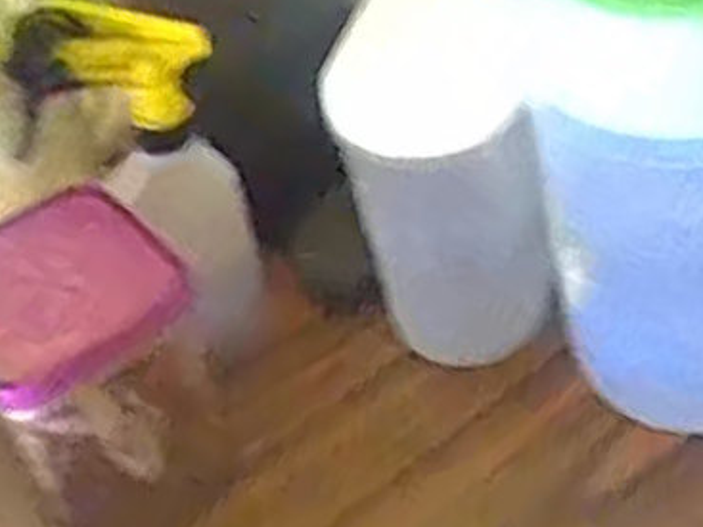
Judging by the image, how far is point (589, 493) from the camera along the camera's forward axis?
24.21 inches

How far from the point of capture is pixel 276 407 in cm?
69.1

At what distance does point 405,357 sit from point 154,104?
0.208 metres

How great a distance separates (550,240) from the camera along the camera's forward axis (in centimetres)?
57.9

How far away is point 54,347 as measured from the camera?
1.747ft

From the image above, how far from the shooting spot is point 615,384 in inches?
24.59

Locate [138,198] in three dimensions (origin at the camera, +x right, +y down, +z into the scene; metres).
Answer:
(-0.114, -0.036, 0.692)

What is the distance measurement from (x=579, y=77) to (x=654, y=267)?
98 millimetres

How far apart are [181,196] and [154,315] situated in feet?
0.503

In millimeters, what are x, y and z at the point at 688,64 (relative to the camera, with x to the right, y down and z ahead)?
(127, -75, 455)

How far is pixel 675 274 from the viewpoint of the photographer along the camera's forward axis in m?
0.532

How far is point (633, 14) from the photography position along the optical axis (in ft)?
1.519

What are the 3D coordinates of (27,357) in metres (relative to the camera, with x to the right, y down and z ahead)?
(-0.129, 0.036, 0.529)

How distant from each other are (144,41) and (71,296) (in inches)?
4.56

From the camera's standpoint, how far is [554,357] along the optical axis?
675 mm

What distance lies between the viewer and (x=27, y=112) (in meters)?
0.587
